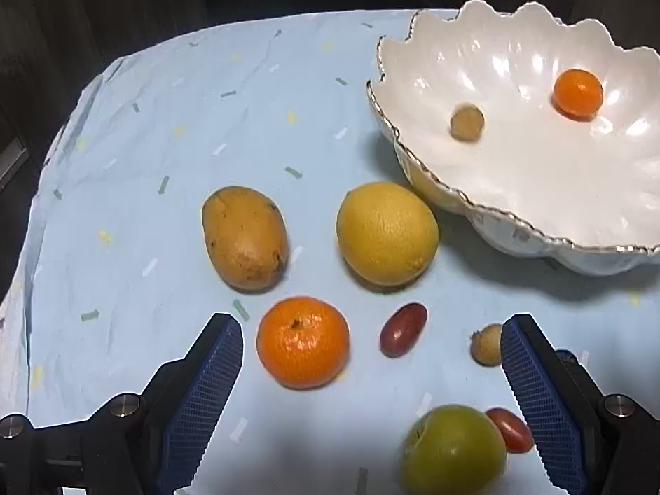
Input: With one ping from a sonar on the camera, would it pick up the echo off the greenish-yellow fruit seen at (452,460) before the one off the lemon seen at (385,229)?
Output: yes
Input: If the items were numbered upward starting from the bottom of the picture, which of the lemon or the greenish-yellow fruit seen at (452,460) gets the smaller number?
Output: the greenish-yellow fruit
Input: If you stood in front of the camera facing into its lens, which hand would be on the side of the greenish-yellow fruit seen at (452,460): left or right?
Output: left
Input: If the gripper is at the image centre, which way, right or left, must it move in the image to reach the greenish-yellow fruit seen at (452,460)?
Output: right
